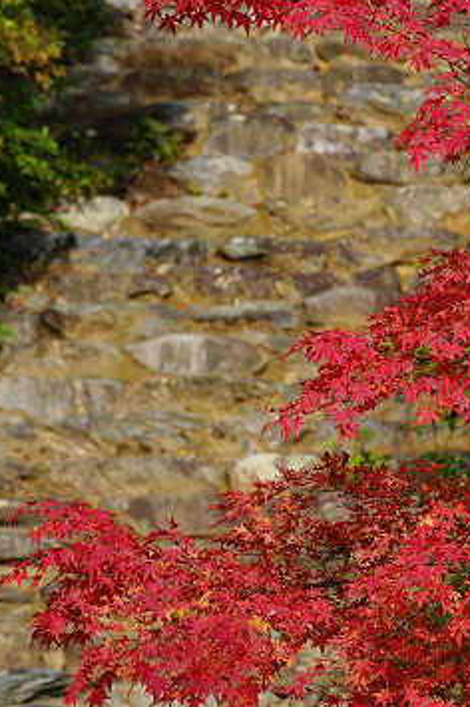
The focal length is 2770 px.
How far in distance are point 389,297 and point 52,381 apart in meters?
1.94

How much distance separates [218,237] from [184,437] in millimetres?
2780

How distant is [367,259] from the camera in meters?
14.2

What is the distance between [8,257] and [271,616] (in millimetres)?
8706

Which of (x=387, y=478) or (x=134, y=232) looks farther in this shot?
(x=134, y=232)

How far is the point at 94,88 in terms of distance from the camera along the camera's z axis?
55.1 ft

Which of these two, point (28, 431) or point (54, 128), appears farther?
point (54, 128)

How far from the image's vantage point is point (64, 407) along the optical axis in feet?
40.9

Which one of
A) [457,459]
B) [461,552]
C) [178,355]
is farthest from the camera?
[178,355]

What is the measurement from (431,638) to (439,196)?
9464 millimetres

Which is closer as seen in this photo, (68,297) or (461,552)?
(461,552)

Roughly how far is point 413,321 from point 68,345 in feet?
24.8

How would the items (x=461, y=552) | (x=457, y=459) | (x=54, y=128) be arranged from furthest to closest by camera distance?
(x=54, y=128) → (x=457, y=459) → (x=461, y=552)

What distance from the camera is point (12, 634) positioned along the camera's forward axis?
1013cm

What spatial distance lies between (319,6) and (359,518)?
1.32m

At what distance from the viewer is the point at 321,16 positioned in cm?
538

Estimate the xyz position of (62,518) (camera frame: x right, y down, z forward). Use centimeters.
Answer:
(-38, 36, 605)

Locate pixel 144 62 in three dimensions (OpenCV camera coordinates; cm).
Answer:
(-56, -180, 1713)

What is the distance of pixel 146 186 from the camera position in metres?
15.5

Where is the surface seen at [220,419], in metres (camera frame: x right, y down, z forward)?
(-0.07, 0.29, 12.30)

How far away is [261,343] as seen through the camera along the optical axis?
13.1 m

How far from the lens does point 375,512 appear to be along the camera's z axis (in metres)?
6.20

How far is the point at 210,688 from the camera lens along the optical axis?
5.34m
